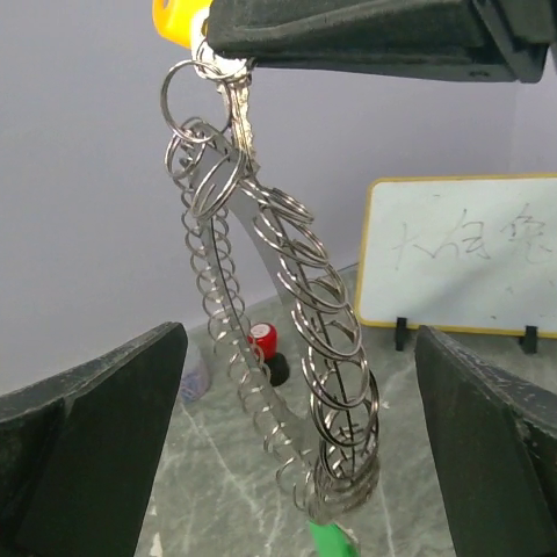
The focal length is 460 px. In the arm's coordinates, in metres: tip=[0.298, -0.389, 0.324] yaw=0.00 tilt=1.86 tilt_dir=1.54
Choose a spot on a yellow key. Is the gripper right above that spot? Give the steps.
Yellow key: pixel (173, 16)
Where the gripper would land: below the picture
Offset right in the picture ~ -0.036 m
Offset up in the picture ~ 0.054 m
Picture right, in the arm's axes = (cos(yaw), sin(yaw)) = (cos(0.00), sin(0.00)) = (1.000, 0.000)
Picture up, in the arm's axes = (-sin(yaw), cos(yaw)) = (0.000, 1.000)
Move = offset right * picture right + offset up * picture up = -0.036 * (1.000, 0.000) + 0.054 * (0.000, 1.000) = (-0.036, 0.054) m
Goal = tip + move = (0.298, -0.389) + (-0.036, 0.054) = (0.262, -0.335) m
Length of the move = sqrt((-0.036)**2 + 0.054**2) = 0.065 m
Lined up (within 0.02 m)? 0.065 >= 0.02, so no
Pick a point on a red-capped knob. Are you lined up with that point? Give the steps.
Red-capped knob: pixel (263, 333)
Where the gripper would land: below the picture
Offset right in the picture ~ -0.103 m
Offset up in the picture ~ 0.286 m
Picture right, in the arm's axes = (cos(yaw), sin(yaw)) = (cos(0.00), sin(0.00)) = (1.000, 0.000)
Picture up, in the arm's axes = (-sin(yaw), cos(yaw)) = (0.000, 1.000)
Move = offset right * picture right + offset up * picture up = -0.103 * (1.000, 0.000) + 0.286 * (0.000, 1.000) = (-0.103, 0.286) m
Goal = tip + move = (0.298, -0.389) + (-0.103, 0.286) = (0.195, -0.103) m
Length of the move = sqrt((-0.103)**2 + 0.286**2) = 0.304 m
Lined up (within 0.02 m)? 0.304 >= 0.02, so no
